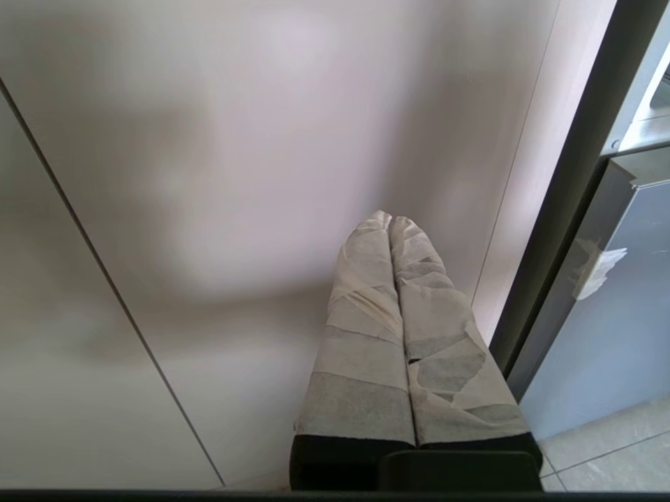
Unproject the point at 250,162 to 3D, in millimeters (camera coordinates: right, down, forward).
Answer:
(-72, -76, 393)

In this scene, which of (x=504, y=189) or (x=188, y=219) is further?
(x=504, y=189)

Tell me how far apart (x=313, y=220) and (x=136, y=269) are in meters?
0.173

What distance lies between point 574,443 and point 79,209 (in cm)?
113.1

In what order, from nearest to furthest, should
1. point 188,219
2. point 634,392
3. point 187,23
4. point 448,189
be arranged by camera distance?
point 187,23, point 188,219, point 448,189, point 634,392

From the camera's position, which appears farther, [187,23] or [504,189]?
[504,189]

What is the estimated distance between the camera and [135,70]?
31.6 cm

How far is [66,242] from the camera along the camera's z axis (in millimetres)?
387

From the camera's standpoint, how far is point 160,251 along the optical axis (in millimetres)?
424

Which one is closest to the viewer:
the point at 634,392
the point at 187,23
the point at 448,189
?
the point at 187,23

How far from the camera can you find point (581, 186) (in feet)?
1.765

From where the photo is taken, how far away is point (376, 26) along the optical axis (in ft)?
1.141

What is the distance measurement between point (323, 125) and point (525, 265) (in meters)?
0.434

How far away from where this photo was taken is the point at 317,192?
43.8 cm

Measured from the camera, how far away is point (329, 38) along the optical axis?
1.127 ft

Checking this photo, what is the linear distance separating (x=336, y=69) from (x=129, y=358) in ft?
1.237

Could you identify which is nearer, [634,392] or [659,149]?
[659,149]

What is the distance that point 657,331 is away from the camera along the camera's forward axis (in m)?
0.766

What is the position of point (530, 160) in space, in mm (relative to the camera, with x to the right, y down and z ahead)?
(217, -102, 502)

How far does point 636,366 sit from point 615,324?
26.0 centimetres

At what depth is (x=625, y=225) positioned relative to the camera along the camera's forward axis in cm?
50.5

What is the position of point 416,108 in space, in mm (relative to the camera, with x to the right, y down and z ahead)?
(73, -128, 409)

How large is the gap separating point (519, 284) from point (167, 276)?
0.522m
